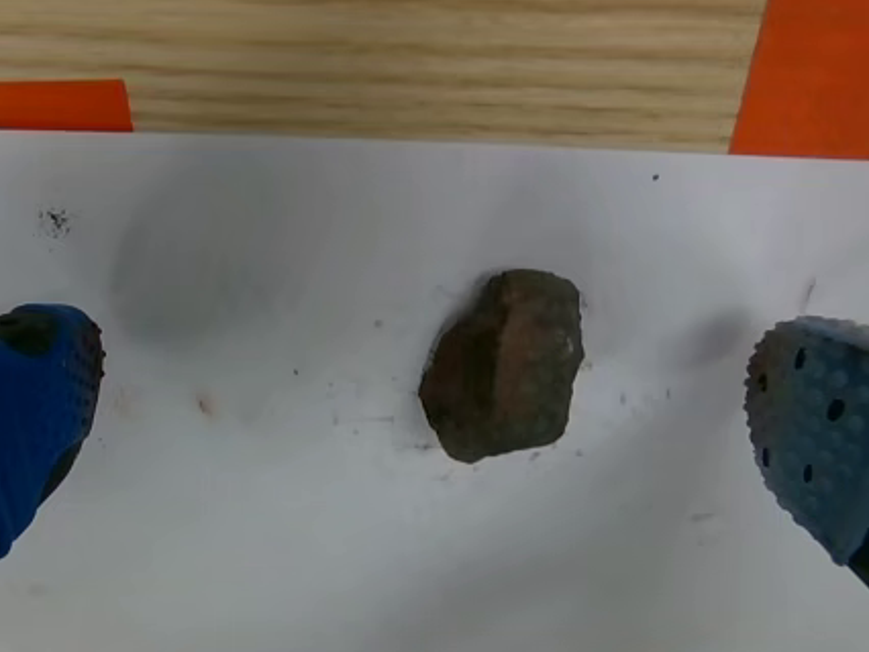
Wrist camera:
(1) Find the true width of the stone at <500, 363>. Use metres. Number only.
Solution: 0.021
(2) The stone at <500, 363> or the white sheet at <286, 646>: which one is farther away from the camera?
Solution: white sheet
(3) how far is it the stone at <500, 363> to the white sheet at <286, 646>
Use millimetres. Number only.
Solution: 81
